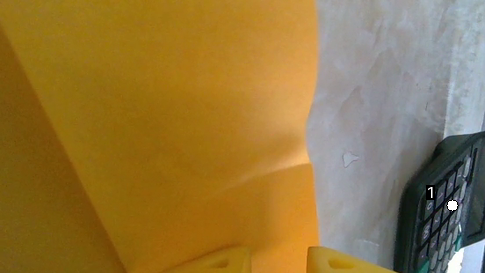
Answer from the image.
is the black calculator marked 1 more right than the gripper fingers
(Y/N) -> Y
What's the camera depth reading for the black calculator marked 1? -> ~26.4 cm
